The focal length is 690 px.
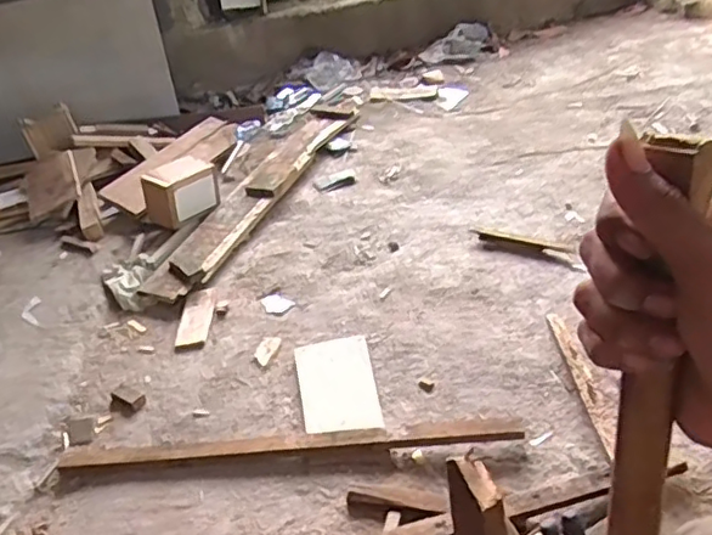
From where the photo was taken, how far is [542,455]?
107.0 cm

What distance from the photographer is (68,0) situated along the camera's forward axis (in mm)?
2131

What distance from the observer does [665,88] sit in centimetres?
191.3

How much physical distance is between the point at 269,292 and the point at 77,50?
122.1cm

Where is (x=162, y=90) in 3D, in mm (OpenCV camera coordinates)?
(-629, -574, 2243)

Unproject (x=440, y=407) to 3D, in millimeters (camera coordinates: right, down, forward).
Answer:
(145, 241, 1184)

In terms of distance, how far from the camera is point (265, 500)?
1.057 meters

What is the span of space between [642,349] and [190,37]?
224.5 centimetres

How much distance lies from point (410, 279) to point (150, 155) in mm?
892

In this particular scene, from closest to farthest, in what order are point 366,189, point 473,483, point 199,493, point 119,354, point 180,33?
1. point 473,483
2. point 199,493
3. point 119,354
4. point 366,189
5. point 180,33

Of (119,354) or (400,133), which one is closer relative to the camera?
(119,354)

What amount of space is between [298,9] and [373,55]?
1.016 ft

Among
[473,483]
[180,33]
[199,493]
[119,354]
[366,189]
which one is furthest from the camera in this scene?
[180,33]

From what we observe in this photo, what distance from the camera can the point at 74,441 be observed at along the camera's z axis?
47.75 inches

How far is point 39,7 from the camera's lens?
6.977 ft

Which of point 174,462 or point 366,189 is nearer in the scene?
point 174,462

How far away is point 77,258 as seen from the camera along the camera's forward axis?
1650 millimetres

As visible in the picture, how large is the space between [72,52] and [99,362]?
1256 millimetres

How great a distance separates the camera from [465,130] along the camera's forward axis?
6.383 feet

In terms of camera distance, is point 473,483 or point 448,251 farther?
point 448,251

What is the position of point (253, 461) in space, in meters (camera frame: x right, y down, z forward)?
(-0.166, 0.313, 1.114)

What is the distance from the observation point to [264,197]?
1.745 metres

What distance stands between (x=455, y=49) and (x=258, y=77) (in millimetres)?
675
